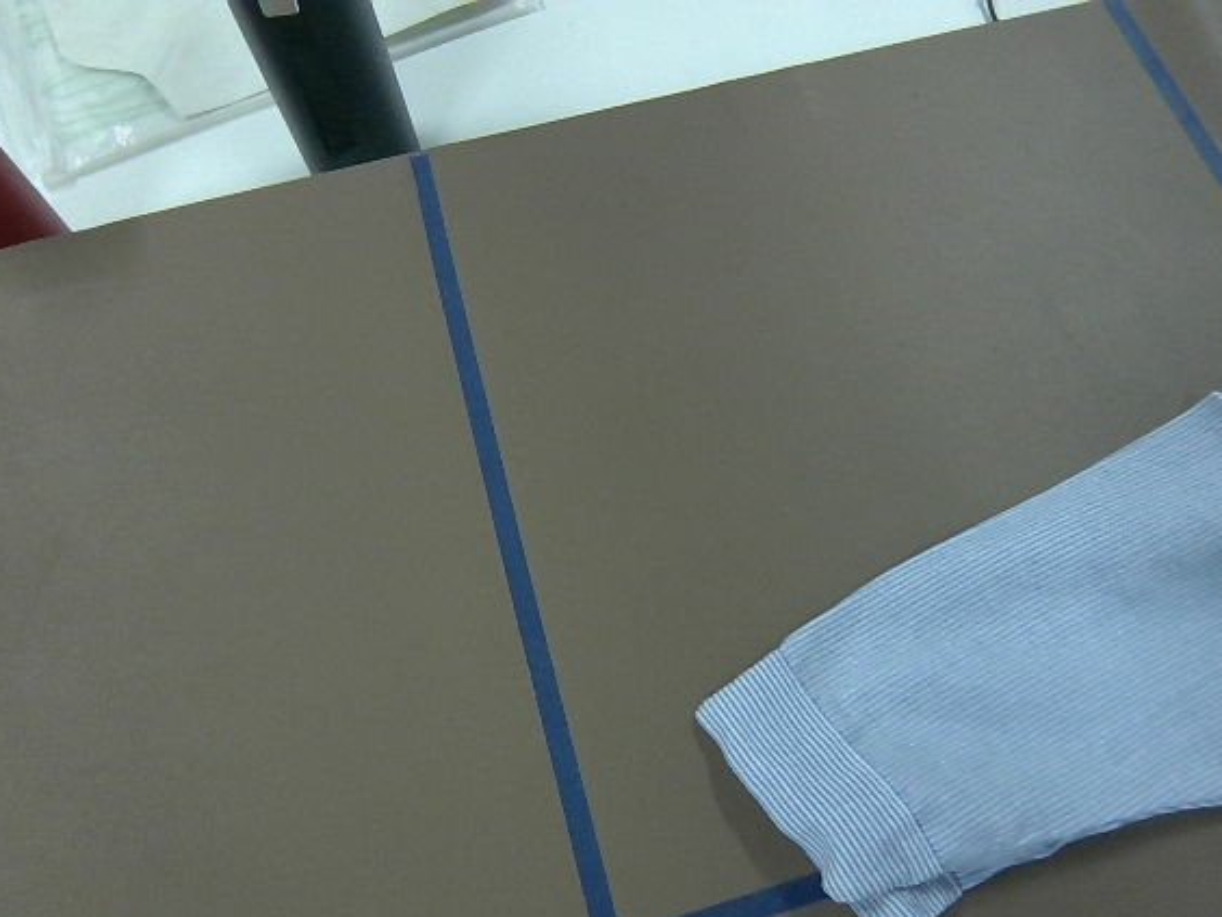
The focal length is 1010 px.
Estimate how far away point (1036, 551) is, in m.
0.433
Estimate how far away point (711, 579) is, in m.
0.435
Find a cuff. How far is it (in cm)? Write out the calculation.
Position in the image: (869, 850)
Opposite edges: (790, 833), (872, 770)
Size in the image = √((872 - 790)² + (833 - 770)²) = 103 px
Real size ≈ 4.0 cm
Distance = focal length · real size / size in the image = 1010 · 4.0 / 103 = 39.2 cm
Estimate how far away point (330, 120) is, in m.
0.564
